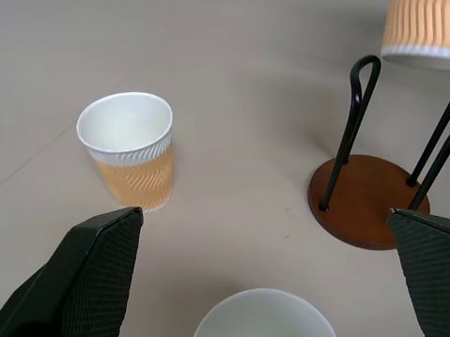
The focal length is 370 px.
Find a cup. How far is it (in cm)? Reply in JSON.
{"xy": [124, 129], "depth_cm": 32.2}
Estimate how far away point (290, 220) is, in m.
0.328
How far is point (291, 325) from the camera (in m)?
0.202
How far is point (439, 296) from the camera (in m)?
0.080
